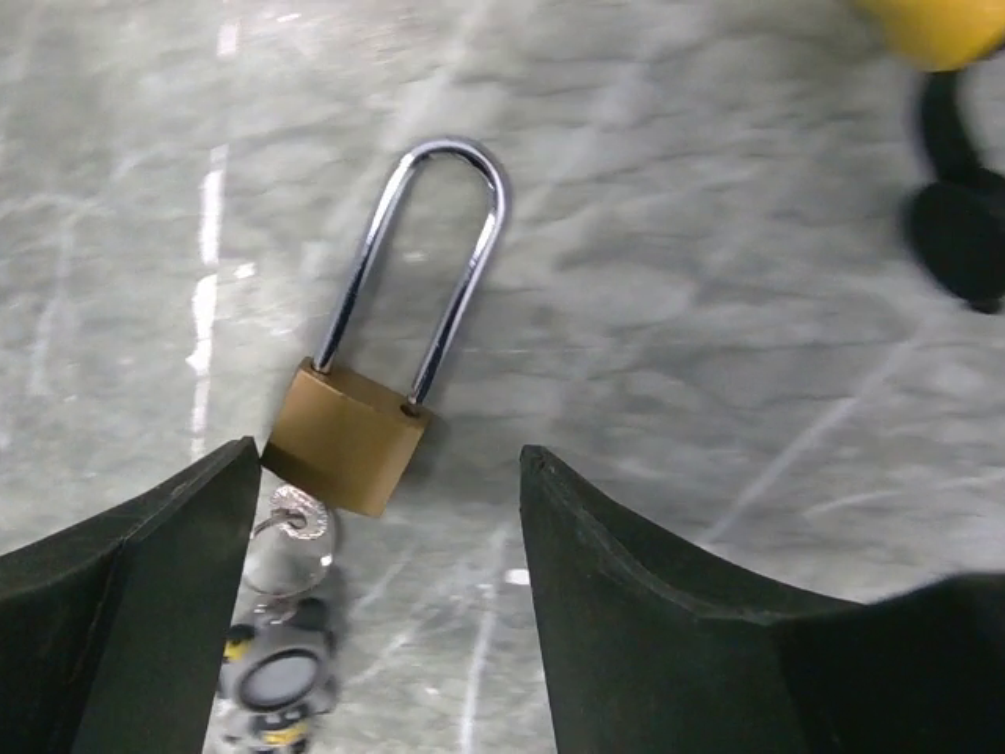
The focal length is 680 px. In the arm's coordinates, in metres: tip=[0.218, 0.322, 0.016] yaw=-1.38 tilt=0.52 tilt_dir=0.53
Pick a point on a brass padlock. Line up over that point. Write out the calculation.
Brass padlock: at (350, 424)
Spot straight below the gripper: (384, 459)
Gap right in the picture ≈ -0.006 m
Gap up in the picture ≈ 0.010 m
Picture right, in the arm's axes = (cos(yaw), sin(yaw)) = (cos(-1.38), sin(-1.38)) = (0.190, -0.982)
Picture up, in the arm's axes = (-sin(yaw), cos(yaw)) = (0.982, 0.190)
Move = gap right × picture right + gap up × picture up = -0.006 × (0.190, -0.982) + 0.010 × (0.982, 0.190) = (0.009, 0.008) m
Target = tip + move = (0.218, 0.322) + (0.009, 0.008) = (0.227, 0.330) m
Length of the move = √(0.009² + 0.008²) = 0.012 m
Lined up already (within 0.02 m)? 0.012 < 0.02, so yes
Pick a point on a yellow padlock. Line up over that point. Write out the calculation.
Yellow padlock: at (924, 38)
Spot straight below the gripper: (384, 459)
Gap right in the picture ≈ 0.082 m
Gap up in the picture ≈ 0.082 m
Picture right, in the arm's axes = (cos(yaw), sin(yaw)) = (cos(-1.38), sin(-1.38)) = (0.190, -0.982)
Picture up, in the arm's axes = (-sin(yaw), cos(yaw)) = (0.982, 0.190)
Move = gap right × picture right + gap up × picture up = 0.082 × (0.190, -0.982) + 0.082 × (0.982, 0.190) = (0.096, -0.065) m
Target = tip + move = (0.218, 0.322) + (0.096, -0.065) = (0.314, 0.257) m
Length of the move = √(0.096² + (-0.065)²) = 0.116 m
Lined up already (within 0.02 m)? 0.116 ≥ 0.02, so no
